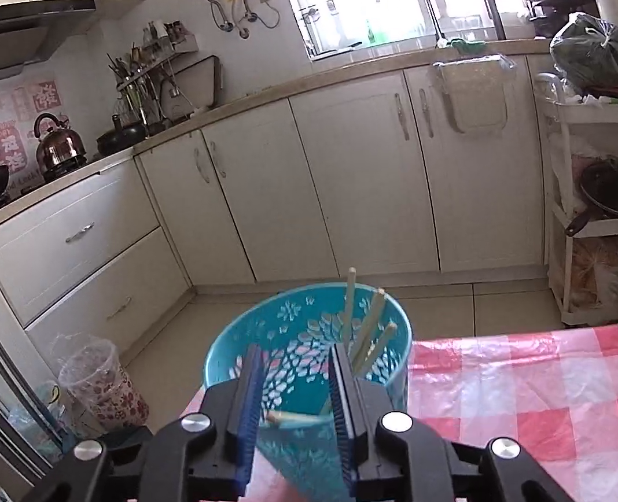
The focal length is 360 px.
Of the surface at <180, 75> and the surface at <479, 144>, the one nearer the lens is the surface at <479, 144>.
The surface at <180, 75> lies at a distance from the surface at <125, 113> of about 39.7cm.
The distance between the camera and the surface at <125, 113> comes out to 171.2cm.
Relative to the camera, the surface at <573, 391> sits at a depth of 25.3cm.
In this image, the depth of the surface at <356, 205> is roughly 115.4cm.
